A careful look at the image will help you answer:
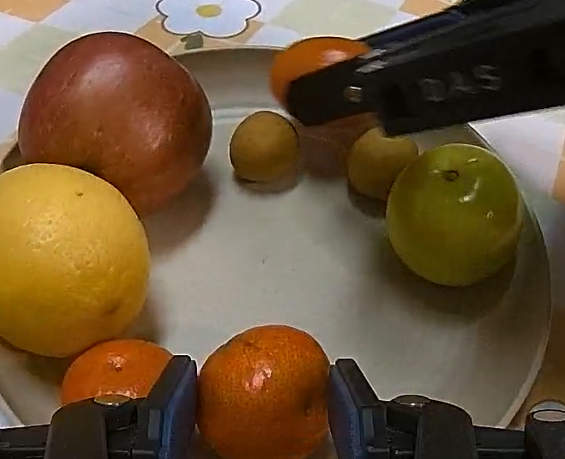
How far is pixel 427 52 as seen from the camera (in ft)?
0.474

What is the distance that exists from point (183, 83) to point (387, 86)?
0.080 metres

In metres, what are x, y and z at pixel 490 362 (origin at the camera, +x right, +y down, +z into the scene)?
(0.067, 0.042, 0.195)

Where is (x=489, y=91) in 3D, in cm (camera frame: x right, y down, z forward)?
(4.7, -3.1, 13.8)

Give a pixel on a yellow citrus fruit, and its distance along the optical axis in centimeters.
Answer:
(54,259), 16.1 centimeters

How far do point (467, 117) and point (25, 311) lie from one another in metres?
0.123

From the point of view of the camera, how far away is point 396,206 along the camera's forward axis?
0.207 metres

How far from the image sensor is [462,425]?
0.328ft

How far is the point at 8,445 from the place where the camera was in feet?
0.303

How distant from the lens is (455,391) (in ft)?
0.633

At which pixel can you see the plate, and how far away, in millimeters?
(529, 292), 203 millimeters

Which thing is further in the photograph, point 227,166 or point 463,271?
point 227,166

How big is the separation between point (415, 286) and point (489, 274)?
0.027m

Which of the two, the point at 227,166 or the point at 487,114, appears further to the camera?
the point at 227,166

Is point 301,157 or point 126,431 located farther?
point 301,157

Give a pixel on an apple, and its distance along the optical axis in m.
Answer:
[114,130], 0.192 m

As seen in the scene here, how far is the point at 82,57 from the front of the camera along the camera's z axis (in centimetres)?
19.7

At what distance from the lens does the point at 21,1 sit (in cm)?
33.5

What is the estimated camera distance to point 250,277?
0.719 ft

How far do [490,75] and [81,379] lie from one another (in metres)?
0.127

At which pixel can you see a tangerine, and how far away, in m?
(263, 396), 0.155 m

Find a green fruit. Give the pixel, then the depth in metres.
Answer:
(453, 214), 0.198 metres
